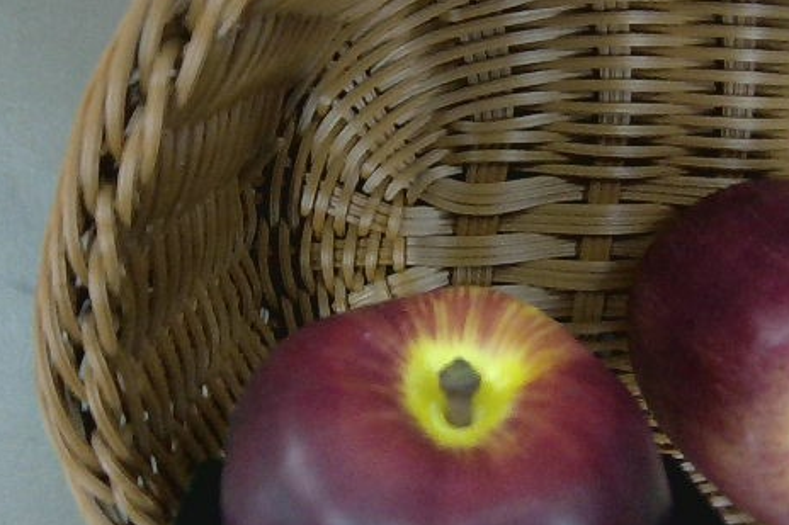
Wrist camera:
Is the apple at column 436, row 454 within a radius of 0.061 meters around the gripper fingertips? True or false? True.
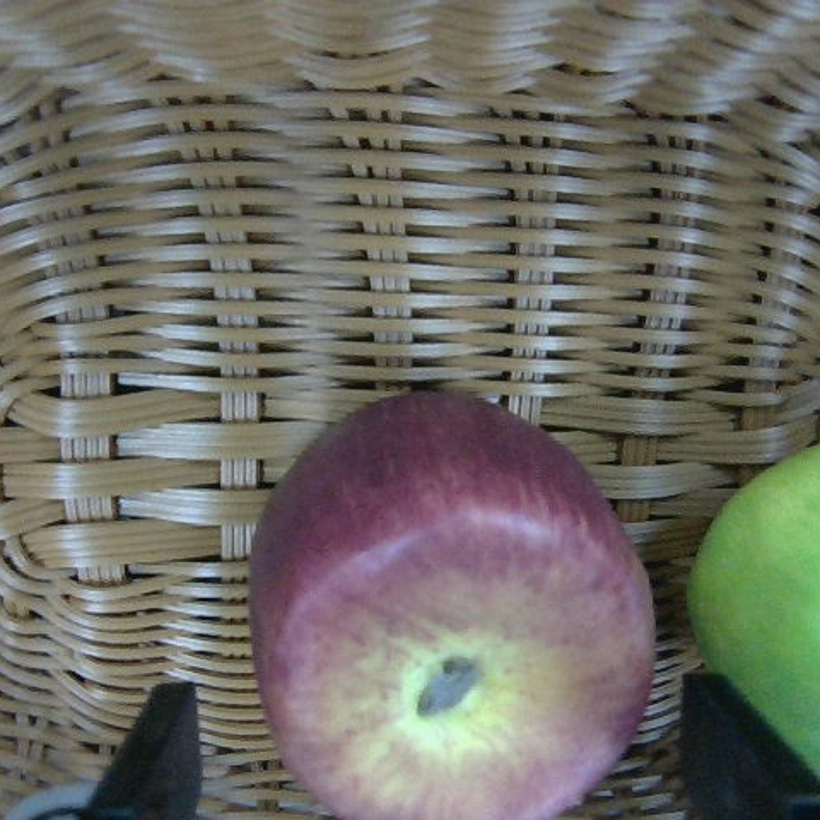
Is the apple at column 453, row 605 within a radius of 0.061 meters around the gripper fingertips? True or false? True.
